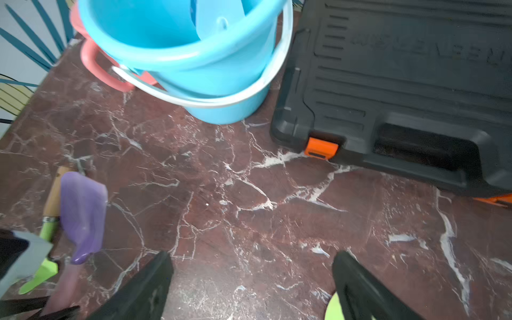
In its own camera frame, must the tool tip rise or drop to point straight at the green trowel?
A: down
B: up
A
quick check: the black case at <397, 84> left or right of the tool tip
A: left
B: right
B
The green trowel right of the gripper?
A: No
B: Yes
A
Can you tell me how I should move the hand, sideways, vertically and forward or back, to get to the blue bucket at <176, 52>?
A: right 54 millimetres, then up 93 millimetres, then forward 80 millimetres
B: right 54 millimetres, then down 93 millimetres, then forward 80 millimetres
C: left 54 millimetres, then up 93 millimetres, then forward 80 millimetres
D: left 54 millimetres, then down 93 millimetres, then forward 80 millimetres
C
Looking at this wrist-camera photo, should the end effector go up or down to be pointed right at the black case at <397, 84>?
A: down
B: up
B
